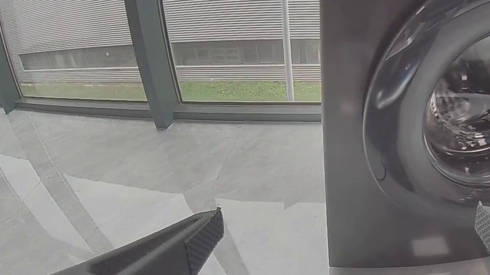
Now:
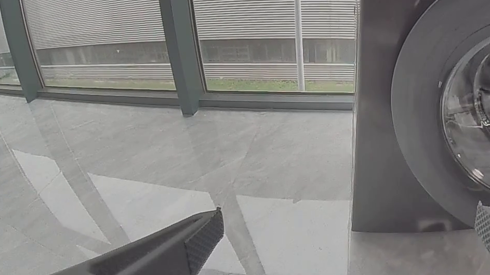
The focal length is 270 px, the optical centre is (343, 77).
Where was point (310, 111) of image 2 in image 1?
[291, 123]
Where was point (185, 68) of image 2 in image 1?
[156, 79]
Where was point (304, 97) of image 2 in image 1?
[284, 108]
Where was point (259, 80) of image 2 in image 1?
[235, 90]
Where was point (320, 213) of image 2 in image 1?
[298, 243]
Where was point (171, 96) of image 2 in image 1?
[144, 107]
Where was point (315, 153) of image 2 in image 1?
[293, 172]
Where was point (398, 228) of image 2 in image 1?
[381, 263]
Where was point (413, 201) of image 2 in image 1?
[396, 237]
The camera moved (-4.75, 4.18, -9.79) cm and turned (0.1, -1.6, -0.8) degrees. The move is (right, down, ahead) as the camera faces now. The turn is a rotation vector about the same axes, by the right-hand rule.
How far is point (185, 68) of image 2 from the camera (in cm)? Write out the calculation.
In image 1: (156, 79)
Lens distortion: too large to triangulate
Estimated depth ≈ 117.0 cm
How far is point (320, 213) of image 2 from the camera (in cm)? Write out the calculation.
In image 1: (298, 243)
Lens distortion: too large to triangulate
Estimated depth ≈ 74.8 cm
